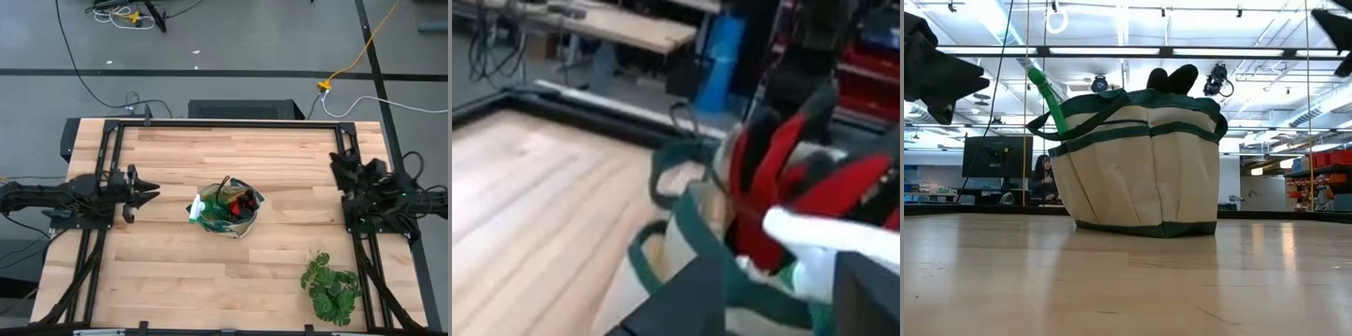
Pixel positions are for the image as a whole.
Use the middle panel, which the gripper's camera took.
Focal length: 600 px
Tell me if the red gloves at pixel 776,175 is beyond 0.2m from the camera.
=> Yep
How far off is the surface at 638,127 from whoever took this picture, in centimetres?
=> 80.2cm
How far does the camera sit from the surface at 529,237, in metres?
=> 0.496m
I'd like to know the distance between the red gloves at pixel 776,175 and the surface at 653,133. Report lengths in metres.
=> 0.486m
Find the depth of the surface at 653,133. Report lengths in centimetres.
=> 79.7cm
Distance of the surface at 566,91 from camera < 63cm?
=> Nope
